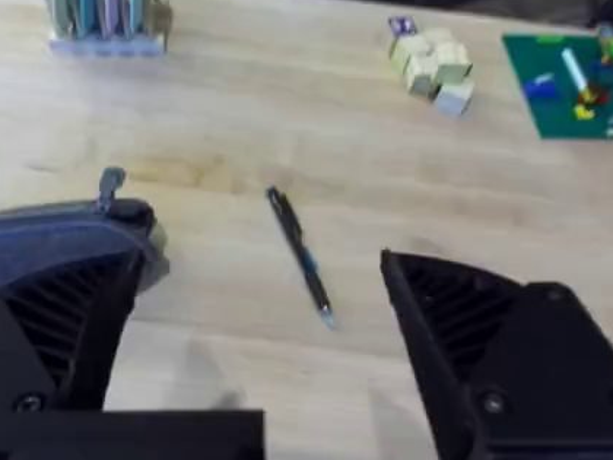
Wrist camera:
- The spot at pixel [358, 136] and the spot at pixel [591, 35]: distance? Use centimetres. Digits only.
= 35.1
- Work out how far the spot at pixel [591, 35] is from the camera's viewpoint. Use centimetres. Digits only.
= 68.6
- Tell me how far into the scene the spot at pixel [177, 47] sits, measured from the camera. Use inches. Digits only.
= 23.5
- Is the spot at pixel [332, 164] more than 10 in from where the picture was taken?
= Yes
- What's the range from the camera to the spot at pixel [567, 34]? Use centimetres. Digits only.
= 67.9
